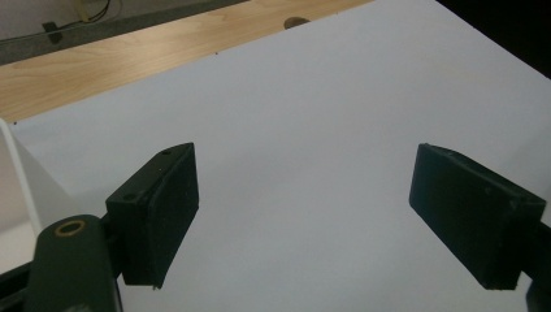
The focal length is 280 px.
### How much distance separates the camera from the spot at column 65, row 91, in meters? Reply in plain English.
Measured from the camera, the spot at column 65, row 91 is 0.298 meters away.

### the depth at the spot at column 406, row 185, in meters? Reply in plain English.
In this image, the depth of the spot at column 406, row 185 is roughly 0.277 meters.

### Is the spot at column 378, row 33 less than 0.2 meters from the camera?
No

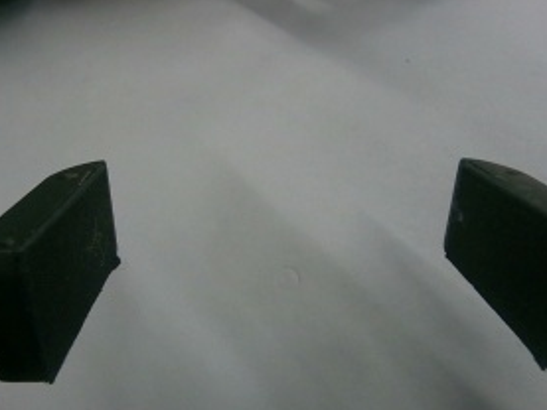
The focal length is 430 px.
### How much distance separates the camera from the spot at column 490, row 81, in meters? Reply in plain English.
Measured from the camera, the spot at column 490, row 81 is 0.148 meters away.

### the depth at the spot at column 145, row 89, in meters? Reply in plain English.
In this image, the depth of the spot at column 145, row 89 is roughly 0.170 meters.

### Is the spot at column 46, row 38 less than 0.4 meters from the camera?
Yes

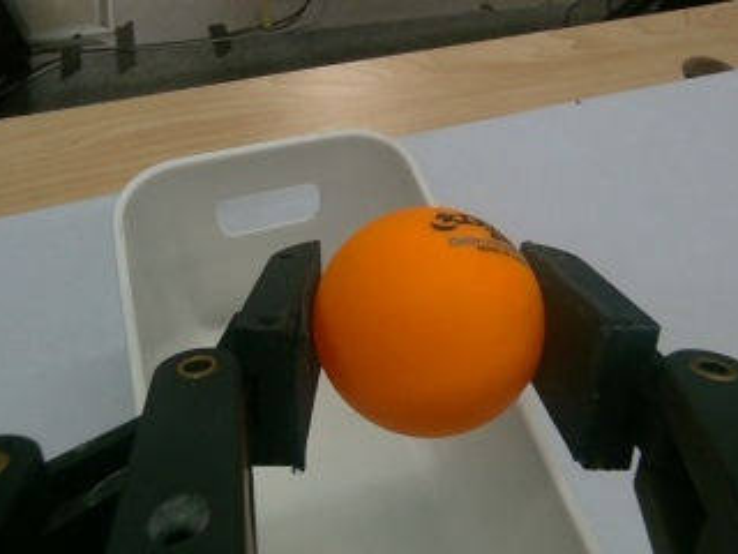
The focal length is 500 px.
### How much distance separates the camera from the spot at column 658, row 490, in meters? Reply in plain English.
Measured from the camera, the spot at column 658, row 490 is 0.070 meters away.

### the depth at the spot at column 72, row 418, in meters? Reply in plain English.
In this image, the depth of the spot at column 72, row 418 is roughly 0.223 meters.

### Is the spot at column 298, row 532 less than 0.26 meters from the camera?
Yes

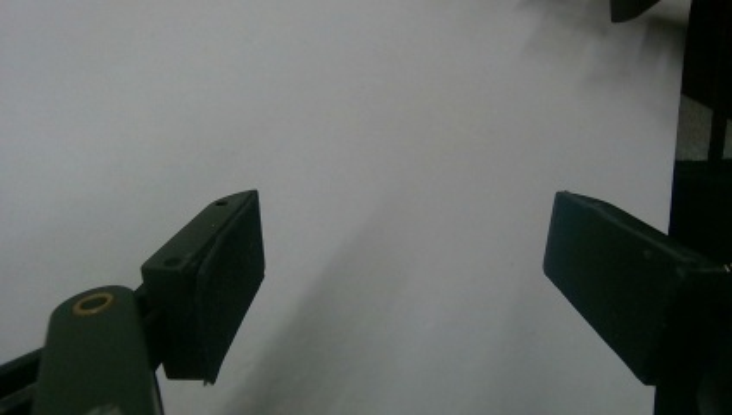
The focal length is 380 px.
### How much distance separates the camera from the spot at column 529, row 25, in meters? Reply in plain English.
Measured from the camera, the spot at column 529, row 25 is 0.276 meters away.

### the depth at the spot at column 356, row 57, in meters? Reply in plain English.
In this image, the depth of the spot at column 356, row 57 is roughly 0.224 meters.

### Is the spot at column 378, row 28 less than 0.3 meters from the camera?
Yes

